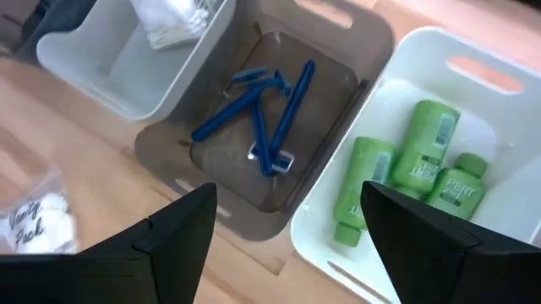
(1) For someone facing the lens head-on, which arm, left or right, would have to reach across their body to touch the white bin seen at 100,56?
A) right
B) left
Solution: B
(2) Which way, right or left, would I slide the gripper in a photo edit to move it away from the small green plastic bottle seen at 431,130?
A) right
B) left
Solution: B
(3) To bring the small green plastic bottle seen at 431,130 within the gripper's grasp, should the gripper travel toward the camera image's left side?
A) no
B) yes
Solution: A
